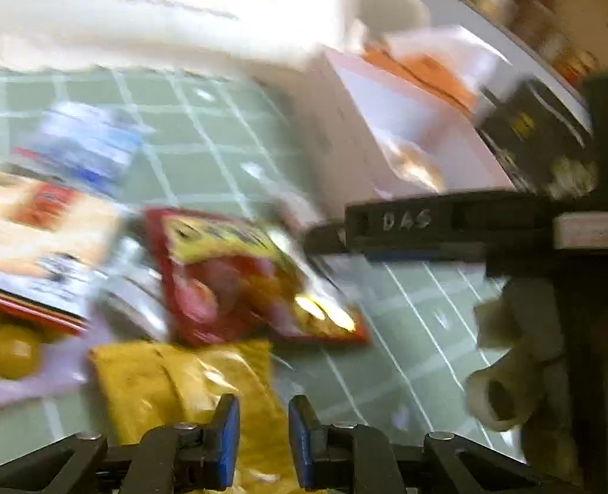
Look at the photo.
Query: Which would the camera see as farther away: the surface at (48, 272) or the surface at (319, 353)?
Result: The surface at (319, 353).
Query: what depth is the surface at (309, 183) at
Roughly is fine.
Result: 346 mm.
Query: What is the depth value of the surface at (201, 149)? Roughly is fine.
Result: 308 mm.
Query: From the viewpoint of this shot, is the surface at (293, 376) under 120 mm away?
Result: No.
